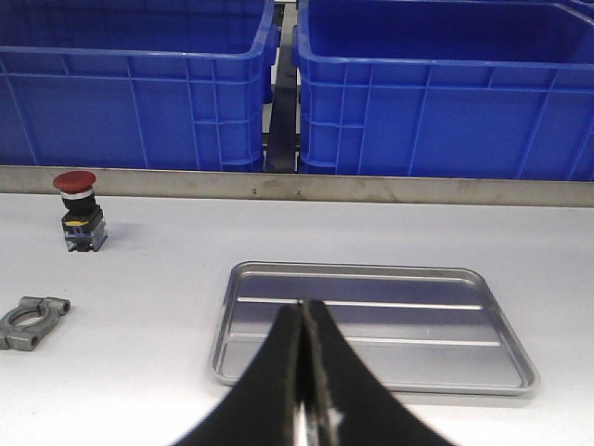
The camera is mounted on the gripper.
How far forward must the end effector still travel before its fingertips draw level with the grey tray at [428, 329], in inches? Close to 8.9 inches.
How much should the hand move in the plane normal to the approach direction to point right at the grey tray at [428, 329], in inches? Move 4.2 inches to the right and 6.0 inches down.
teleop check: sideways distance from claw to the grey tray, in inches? Looks like 4.2 inches to the right.
